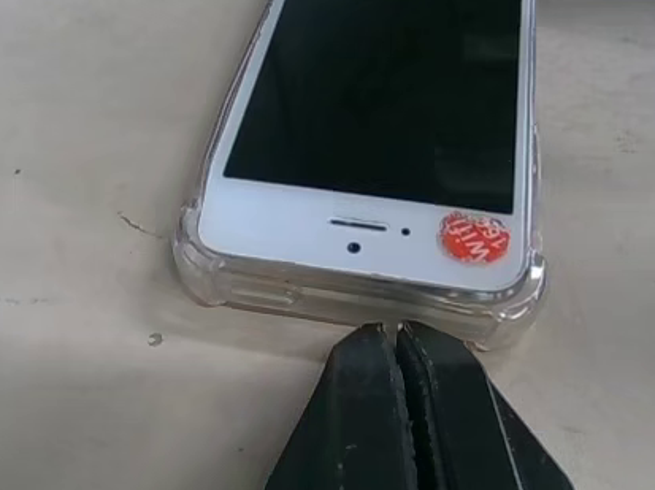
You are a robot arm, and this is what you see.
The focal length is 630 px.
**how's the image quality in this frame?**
It's a bit soft and low-res, but the lighting is good enough to make out the main objects.

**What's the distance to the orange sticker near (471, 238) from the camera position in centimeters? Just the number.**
10.0

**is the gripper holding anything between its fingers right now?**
No, nothing between the fingers

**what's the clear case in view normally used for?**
It protects a phone from drops and scratches.

